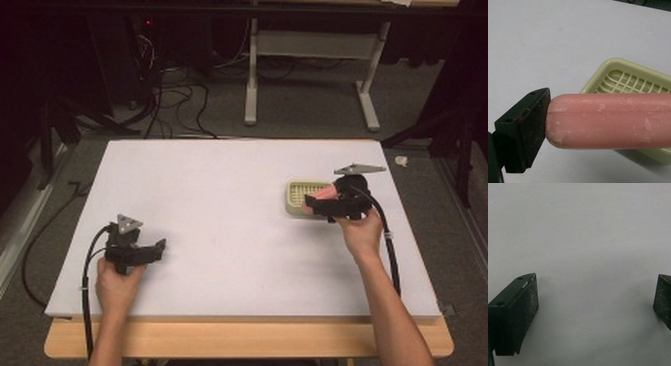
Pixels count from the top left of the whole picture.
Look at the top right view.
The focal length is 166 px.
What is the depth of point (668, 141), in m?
0.08
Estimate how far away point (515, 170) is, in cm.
6.7
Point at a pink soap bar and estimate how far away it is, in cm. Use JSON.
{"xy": [619, 121], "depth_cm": 8.1}
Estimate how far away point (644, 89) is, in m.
0.20
